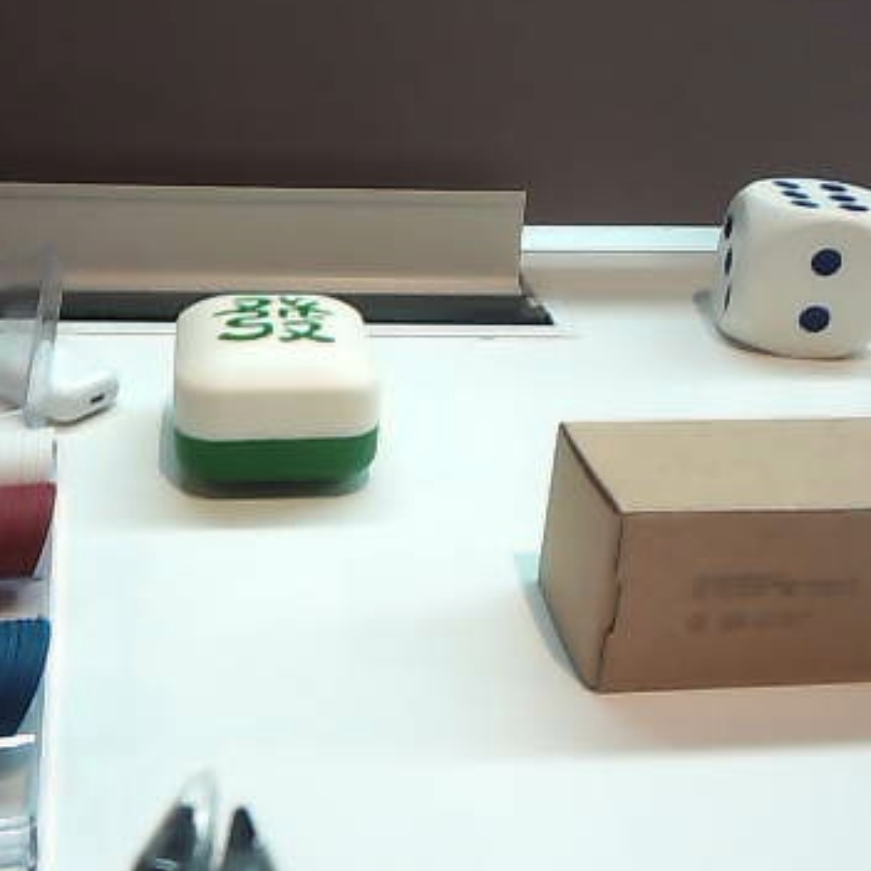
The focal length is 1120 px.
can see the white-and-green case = 1
